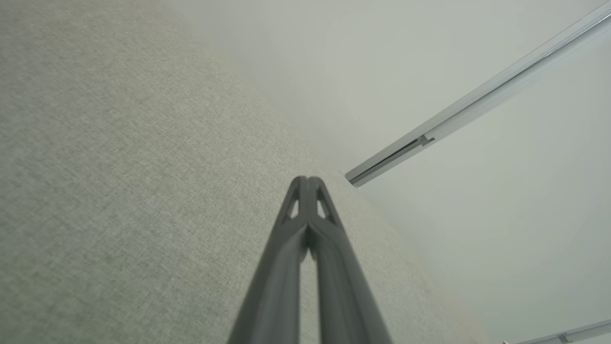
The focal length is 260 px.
**Is the spot at pixel 251,257 more remote from the camera than the spot at pixel 209,274? Reply YES or NO.**
YES.

**Depth to the spot at pixel 35,324, please. Tell me briefly.**
Depth: 0.111m.

**Is the distance from the camera to the spot at pixel 497,231 greater than the distance to the spot at pixel 191,328? Reply YES or NO.**
YES.

**The spot at pixel 100,211 is it farther from camera than the spot at pixel 348,102? Reply YES or NO.**
NO.

